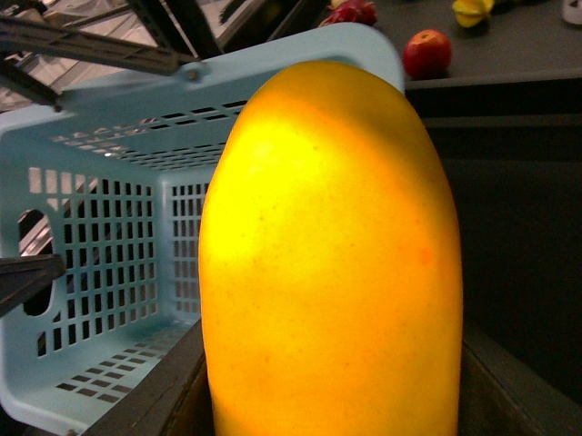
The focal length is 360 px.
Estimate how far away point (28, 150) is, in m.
0.348
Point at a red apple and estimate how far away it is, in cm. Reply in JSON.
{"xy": [427, 54], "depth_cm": 70.4}
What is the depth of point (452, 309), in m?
0.065
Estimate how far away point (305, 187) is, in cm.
6.1
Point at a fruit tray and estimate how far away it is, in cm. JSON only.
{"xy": [114, 170], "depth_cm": 43.1}
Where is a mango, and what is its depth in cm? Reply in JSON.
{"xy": [330, 252], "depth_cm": 6.0}
